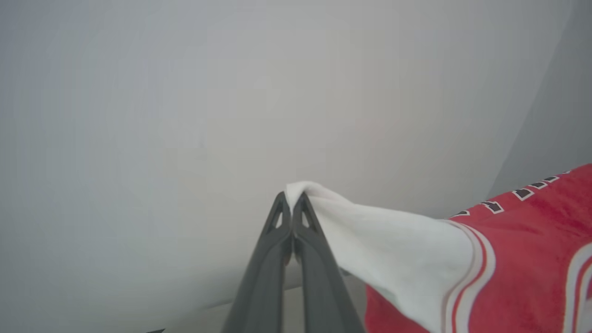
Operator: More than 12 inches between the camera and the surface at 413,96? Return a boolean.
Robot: true
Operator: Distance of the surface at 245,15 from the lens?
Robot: About 12.0 inches from the camera.
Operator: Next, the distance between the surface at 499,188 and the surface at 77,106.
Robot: I get 38.5 inches.
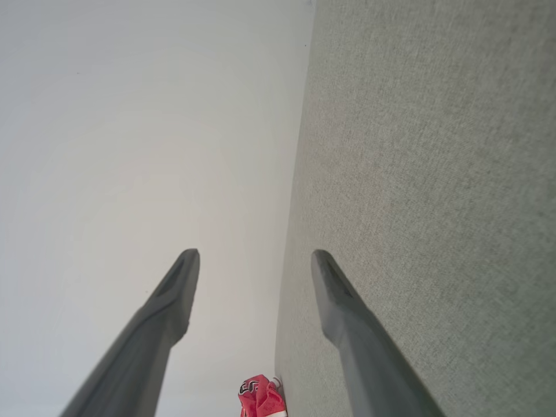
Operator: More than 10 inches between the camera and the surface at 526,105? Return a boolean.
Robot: false
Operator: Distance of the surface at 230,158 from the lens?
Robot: About 23.7 inches from the camera.
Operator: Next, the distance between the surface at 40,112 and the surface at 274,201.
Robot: I get 19.6 inches.
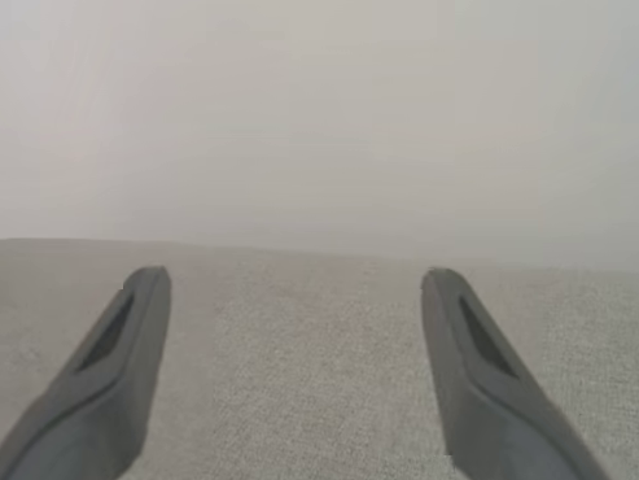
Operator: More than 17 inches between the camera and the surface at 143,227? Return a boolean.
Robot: true
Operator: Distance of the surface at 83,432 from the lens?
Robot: About 3.1 inches from the camera.
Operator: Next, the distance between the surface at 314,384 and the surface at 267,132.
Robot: I get 13.1 inches.
